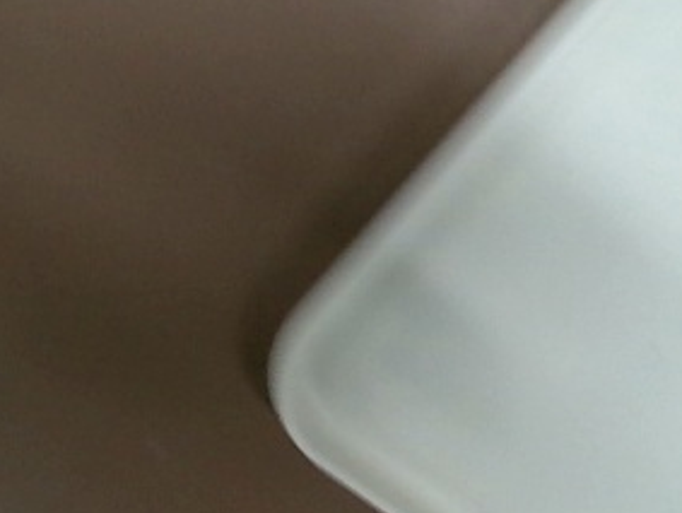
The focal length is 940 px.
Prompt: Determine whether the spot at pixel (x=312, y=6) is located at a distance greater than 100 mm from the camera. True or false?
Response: True

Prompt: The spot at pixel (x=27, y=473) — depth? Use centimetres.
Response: Depth: 29.9 cm.

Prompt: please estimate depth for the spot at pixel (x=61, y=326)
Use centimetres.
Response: About 28.1 cm.

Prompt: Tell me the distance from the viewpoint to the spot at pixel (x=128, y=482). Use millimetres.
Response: It's roughly 300 mm from the lens.

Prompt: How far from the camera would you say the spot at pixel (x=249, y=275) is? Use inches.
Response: It's about 10.8 in away.

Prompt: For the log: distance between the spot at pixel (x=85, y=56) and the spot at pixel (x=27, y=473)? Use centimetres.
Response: 14.0 cm or so.

